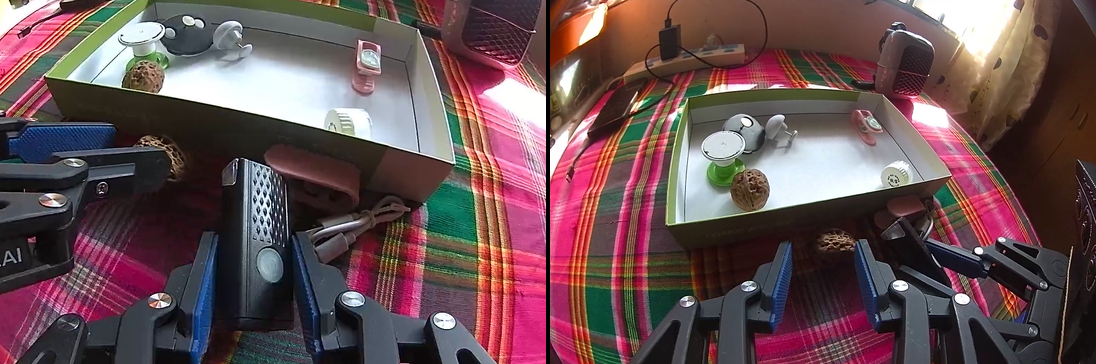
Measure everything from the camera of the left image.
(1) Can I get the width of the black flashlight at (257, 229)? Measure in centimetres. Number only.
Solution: 2.7
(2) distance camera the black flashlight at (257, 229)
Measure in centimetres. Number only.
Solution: 10.7
